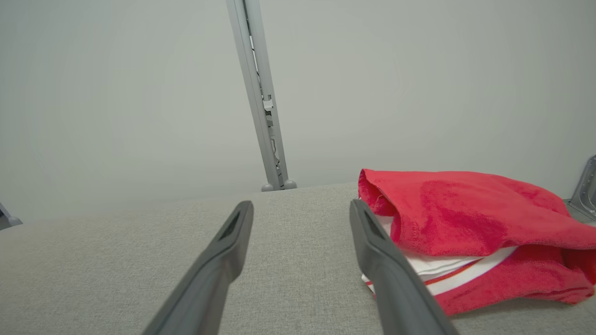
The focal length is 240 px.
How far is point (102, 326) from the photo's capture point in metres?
0.222

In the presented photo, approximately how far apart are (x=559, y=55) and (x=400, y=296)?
894mm

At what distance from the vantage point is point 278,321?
8.27 inches

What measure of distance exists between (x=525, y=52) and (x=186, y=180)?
100.0 centimetres

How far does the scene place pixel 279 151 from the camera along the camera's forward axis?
731 millimetres

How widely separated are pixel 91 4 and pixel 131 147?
1.181 feet

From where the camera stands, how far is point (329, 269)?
0.257 metres

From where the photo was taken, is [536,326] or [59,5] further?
[59,5]

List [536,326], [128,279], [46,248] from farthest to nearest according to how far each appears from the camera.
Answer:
[46,248] > [128,279] > [536,326]

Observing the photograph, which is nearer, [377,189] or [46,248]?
[377,189]

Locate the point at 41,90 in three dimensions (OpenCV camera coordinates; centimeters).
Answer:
(-71.4, -21.7, 64.7)

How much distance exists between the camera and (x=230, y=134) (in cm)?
70.1

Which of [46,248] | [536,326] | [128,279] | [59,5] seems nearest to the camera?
[536,326]

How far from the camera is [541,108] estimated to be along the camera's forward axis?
651 millimetres

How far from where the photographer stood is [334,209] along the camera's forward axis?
1.209ft

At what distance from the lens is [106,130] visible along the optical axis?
696 mm

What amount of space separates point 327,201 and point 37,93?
0.861 meters

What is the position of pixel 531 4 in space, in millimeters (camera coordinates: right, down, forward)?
(553, -389, 559)

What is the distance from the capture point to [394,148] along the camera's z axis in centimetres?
71.5

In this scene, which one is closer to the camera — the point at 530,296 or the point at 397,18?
the point at 530,296

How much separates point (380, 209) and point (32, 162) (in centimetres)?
106.0

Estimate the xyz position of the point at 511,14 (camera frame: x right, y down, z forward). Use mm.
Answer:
(509, -367, 570)

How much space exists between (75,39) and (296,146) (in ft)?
2.056
